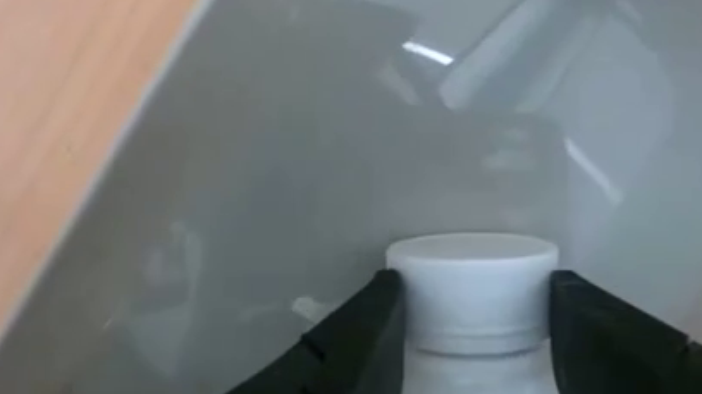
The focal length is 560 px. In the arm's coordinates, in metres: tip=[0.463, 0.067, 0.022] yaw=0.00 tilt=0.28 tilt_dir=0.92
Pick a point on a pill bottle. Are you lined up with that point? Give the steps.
Pill bottle: at (472, 298)
Going straight down, the gripper lands at: (472, 290)
Error right in the picture ≈ -0.004 m
Error up in the picture ≈ 0.003 m
Picture right, in the arm's axes = (cos(yaw), sin(yaw)) = (cos(0.00), sin(0.00)) = (1.000, 0.000)
Picture up, in the arm's axes = (-sin(yaw), cos(yaw)) = (0.000, 1.000)
Move = error right · picture right + error up · picture up = -0.004 · (1.000, 0.000) + 0.003 · (0.000, 1.000) = (-0.004, 0.003) m
New position = tip + move = (0.463, 0.067) + (-0.004, 0.003) = (0.459, 0.070) m
Length of the move = √((-0.004)² + 0.003²) = 0.005 m
Lined up (within 0.02 m)? 0.005 < 0.02, so yes
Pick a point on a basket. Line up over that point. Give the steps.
Basket: at (210, 195)
Going straight down, the gripper lands at: (472, 290)
Error right in the picture ≈ -0.053 m
Error up in the picture ≈ 0.017 m
Picture right, in the arm's axes = (cos(yaw), sin(yaw)) = (cos(0.00), sin(0.00)) = (1.000, 0.000)
Picture up, in the arm's axes = (-sin(yaw), cos(yaw)) = (0.000, 1.000)
Move = error right · picture right + error up · picture up = -0.053 · (1.000, 0.000) + 0.017 · (0.000, 1.000) = (-0.053, 0.017) m
New position = tip + move = (0.463, 0.067) + (-0.053, 0.017) = (0.410, 0.084) m
Length of the move = √((-0.053)² + 0.017²) = 0.056 m
Lined up already (within 0.02 m)? 0.056 ≥ 0.02, so no
